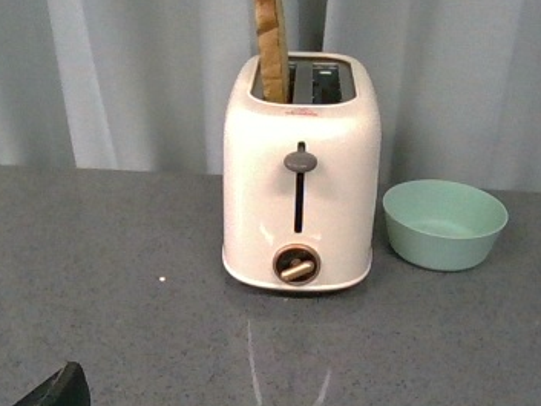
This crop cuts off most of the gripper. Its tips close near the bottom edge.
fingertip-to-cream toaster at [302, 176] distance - 37 cm
